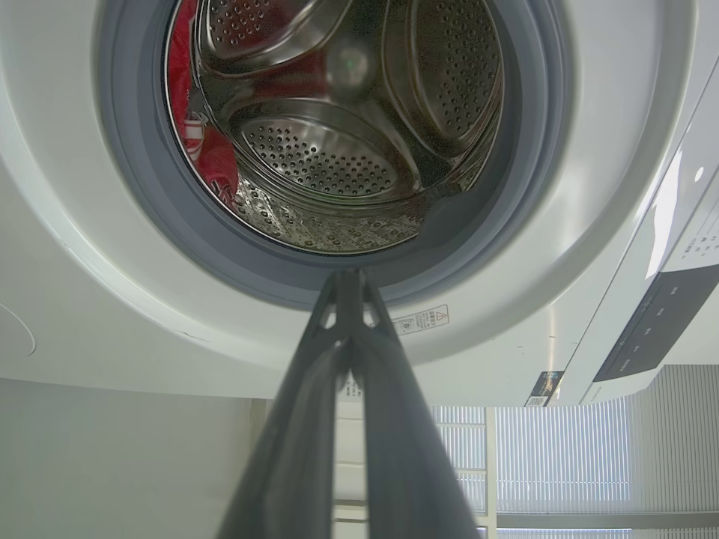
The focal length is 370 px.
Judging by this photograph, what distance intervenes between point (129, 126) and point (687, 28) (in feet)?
1.263

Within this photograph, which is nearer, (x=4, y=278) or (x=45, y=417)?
(x=4, y=278)

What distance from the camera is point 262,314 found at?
1.255ft

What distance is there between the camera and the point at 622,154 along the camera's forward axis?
10.41 inches

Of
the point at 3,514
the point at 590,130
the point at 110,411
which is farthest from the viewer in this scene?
the point at 110,411

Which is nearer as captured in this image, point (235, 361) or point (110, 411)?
point (235, 361)

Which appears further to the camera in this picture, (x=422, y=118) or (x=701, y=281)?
(x=422, y=118)

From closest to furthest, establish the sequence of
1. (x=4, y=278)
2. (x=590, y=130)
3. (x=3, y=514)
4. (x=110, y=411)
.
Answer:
(x=590, y=130), (x=4, y=278), (x=3, y=514), (x=110, y=411)

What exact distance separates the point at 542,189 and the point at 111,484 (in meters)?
0.923

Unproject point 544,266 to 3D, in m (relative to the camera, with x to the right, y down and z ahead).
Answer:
(0.164, -0.002, 0.325)

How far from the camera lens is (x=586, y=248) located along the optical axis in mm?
305

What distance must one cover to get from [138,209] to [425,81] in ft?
1.755

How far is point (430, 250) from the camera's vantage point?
0.363m

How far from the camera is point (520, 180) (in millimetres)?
280

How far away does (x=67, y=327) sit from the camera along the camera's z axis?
385mm

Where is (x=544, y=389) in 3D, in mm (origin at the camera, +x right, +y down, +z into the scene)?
(200, 130, 398)

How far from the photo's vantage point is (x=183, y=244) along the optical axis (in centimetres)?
33.4

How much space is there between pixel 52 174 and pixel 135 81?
0.391 ft

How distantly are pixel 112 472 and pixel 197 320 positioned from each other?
58.7 centimetres

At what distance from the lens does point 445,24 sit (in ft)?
1.925

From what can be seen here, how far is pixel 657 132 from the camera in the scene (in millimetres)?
245

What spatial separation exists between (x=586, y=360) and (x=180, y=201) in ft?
1.397

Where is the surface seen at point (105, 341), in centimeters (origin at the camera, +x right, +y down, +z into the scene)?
(-27.5, 7.9, 39.3)
